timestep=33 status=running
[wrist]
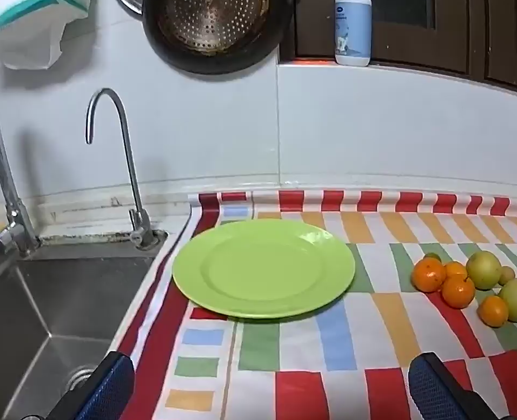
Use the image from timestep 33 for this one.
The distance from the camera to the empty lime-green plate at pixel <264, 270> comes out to 40.4 cm.
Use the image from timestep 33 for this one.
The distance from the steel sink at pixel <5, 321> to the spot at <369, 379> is 61.9 cm.
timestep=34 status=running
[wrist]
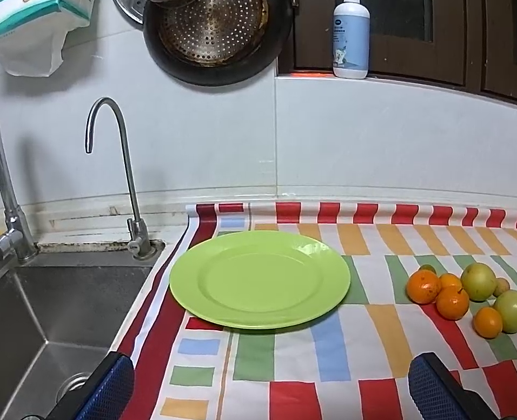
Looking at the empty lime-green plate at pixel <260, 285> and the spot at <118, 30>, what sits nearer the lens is the empty lime-green plate at pixel <260, 285>.
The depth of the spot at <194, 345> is 30.7 cm.
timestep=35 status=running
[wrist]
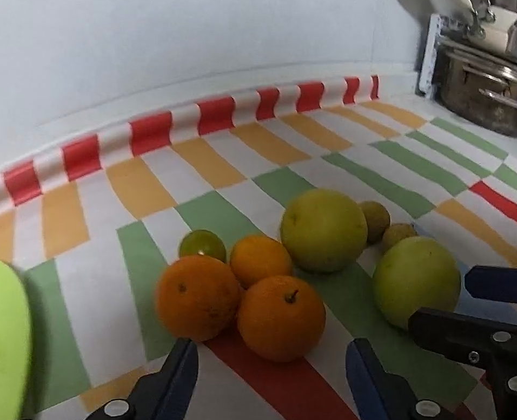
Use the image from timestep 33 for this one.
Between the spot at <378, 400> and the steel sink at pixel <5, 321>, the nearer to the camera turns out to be the spot at <378, 400>.
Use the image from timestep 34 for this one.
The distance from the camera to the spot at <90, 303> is 52.5 cm.
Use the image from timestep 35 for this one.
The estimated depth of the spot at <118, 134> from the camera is 30.0 cm.
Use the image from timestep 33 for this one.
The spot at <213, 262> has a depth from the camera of 41.8 cm.
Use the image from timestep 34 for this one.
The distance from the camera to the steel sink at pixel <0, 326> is 45.3 cm.
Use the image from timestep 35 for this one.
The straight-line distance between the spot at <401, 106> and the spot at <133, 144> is 37.3 cm.
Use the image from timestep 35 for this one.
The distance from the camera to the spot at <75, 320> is 16.3 cm.
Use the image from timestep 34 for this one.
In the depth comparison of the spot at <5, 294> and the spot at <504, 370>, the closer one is the spot at <504, 370>.
